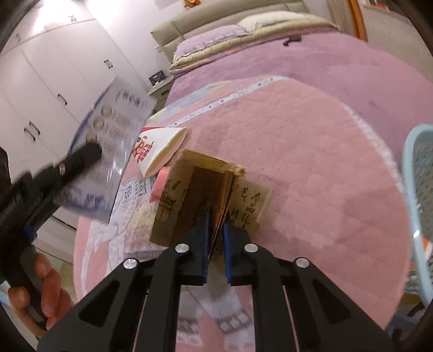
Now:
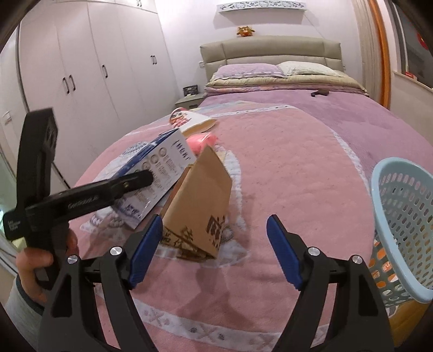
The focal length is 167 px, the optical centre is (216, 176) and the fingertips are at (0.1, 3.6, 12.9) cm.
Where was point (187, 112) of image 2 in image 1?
[147, 133]
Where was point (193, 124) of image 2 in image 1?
[158, 152]
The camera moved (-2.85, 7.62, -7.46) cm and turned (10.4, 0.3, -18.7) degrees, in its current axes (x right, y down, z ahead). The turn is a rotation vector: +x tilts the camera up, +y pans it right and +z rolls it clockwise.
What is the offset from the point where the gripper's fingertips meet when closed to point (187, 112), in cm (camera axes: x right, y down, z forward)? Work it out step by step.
Same point in image 1: (147, 133)
Lens distortion: small
With the camera's turn undone = (147, 133) rotated by (-10.4, -0.3, 18.7) degrees = (161, 145)
Shift in y = 145 - 112 = 33 px
Pixels from centre = 145 - 176 = -31 px
Depth = (focal length * move down - pixels from centre * move ahead) / shift = (167 * 7.62 - (-31) * (-7.46)) / 33 = (1272.54 - 231.26) / 33 = 1041.28 / 33 = 31.6 cm
Right of the camera ≈ -5.8 cm
Down from the camera ≈ -12.8 cm
Offset = (right, down, depth) - fingertips = (-5.8, -12.8, 31.6) - (0.1, 3.6, 12.9) = (-5.9, -16.4, 18.7) cm
Between the fingers? no
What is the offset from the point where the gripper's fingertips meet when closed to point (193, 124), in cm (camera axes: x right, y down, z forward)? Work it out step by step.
Same point in image 1: (158, 152)
Lens distortion: small
With the camera's turn undone = (158, 152) rotated by (-10.4, -0.3, 18.7) degrees = (164, 165)
Shift in y = 165 - 124 = 41 px
Pixels from centre = 165 - 176 = -11 px
Depth = (focal length * move down - pixels from centre * move ahead) / shift = (167 * 7.62 - (-11) * (-7.46)) / 41 = (1272.54 - 82.06) / 41 = 1190.48 / 41 = 29.0 cm
Right of the camera ≈ -4.1 cm
Down from the camera ≈ -9.3 cm
Offset = (right, down, depth) - fingertips = (-4.1, -9.3, 29.0) - (0.1, 3.6, 12.9) = (-4.2, -12.9, 16.1) cm
Between the fingers? no
